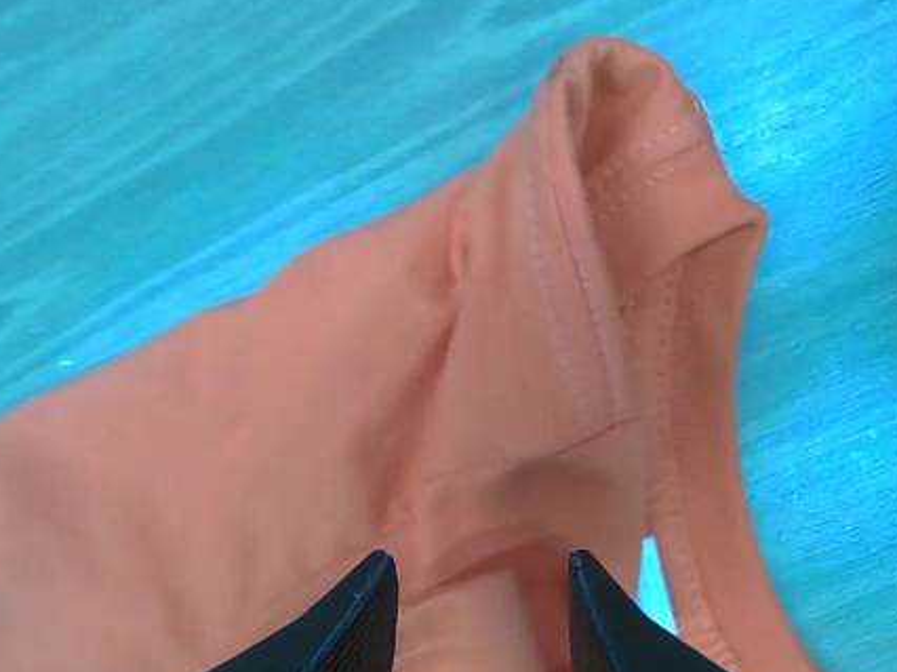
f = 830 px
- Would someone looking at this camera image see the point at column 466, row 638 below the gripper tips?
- Yes.
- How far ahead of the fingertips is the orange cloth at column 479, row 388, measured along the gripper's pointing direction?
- That'd be 4.4 centimetres.
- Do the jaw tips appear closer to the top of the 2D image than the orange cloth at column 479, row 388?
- No.
